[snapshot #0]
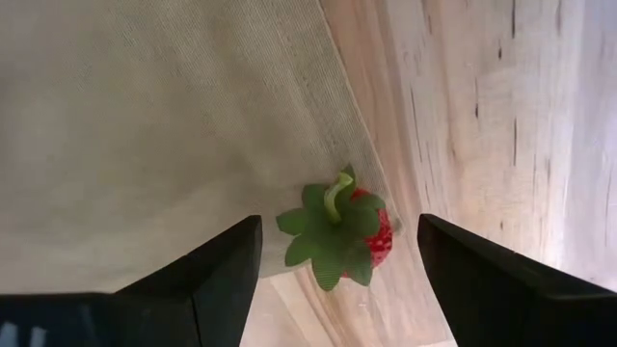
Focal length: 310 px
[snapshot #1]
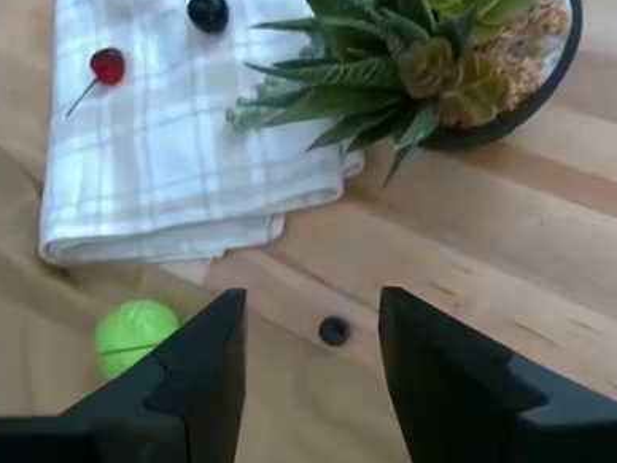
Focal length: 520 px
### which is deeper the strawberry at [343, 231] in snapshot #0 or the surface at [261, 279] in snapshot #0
the surface at [261, 279] in snapshot #0

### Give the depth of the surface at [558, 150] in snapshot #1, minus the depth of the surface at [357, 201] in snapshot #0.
5.7 inches

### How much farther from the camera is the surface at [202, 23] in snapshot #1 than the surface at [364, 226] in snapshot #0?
7.6 inches

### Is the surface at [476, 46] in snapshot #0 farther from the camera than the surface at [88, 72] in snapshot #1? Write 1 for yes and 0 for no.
0

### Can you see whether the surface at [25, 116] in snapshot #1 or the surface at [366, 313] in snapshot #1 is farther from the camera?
the surface at [25, 116] in snapshot #1

